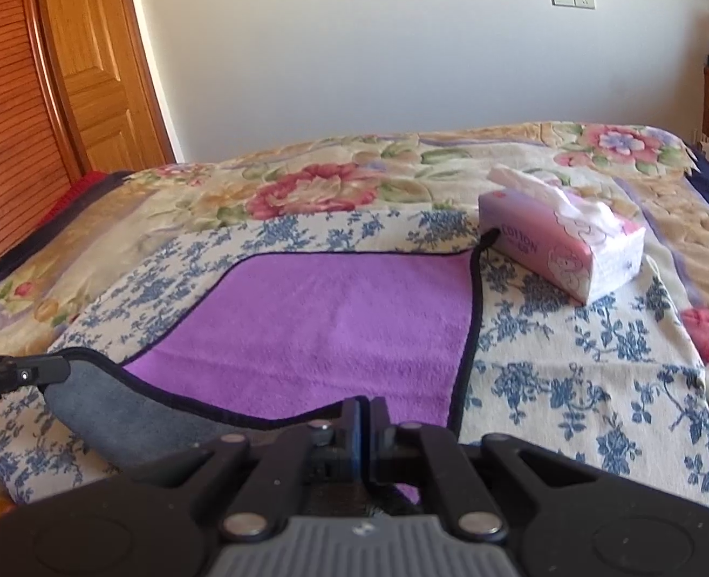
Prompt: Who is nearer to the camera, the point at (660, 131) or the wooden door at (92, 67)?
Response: the point at (660, 131)

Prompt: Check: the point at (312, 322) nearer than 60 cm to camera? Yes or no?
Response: yes

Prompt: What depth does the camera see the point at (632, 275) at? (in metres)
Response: 0.32 m

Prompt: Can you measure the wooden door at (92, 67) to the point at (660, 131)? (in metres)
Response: 2.08 m

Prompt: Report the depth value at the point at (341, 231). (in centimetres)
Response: 51 cm

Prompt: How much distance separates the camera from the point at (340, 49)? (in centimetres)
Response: 145 cm

